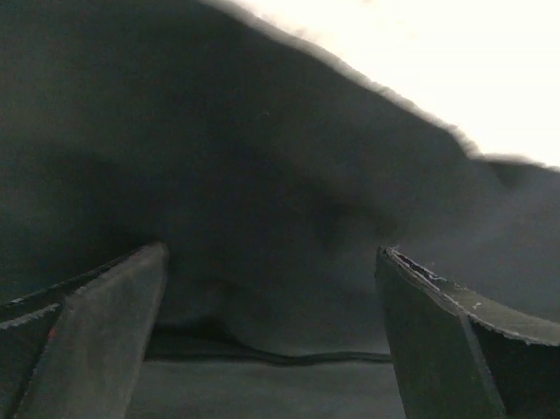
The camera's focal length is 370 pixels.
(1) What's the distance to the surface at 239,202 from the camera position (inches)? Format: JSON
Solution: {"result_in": 6.2}
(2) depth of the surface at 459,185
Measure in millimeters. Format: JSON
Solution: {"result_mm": 194}
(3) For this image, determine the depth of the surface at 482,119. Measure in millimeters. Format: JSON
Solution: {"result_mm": 181}
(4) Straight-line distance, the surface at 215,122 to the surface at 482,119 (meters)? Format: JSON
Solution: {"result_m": 0.131}
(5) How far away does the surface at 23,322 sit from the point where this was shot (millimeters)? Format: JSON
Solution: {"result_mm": 73}
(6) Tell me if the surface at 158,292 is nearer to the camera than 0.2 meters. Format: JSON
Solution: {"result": true}
